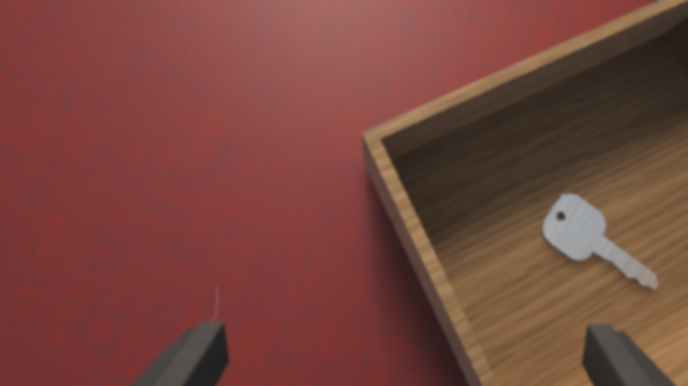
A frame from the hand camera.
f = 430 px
* **the key located at <589, 238> camera depth:** 16.2 cm
* **depth reading for the bin located at <674, 186>:** 16.5 cm
* **estimated depth of the spot at <578, 75>:** 17.2 cm
* **3D dist the key located at <589, 238> to the spot at <11, 332>:** 21.9 cm
* **the spot at <135, 81> to the bin located at <674, 186> straight line:** 23.0 cm
* **the spot at <364, 285> z-depth:** 17.3 cm
* **the spot at <11, 332> camera distance:** 18.1 cm
* **the spot at <93, 259> distance to camera:** 18.1 cm
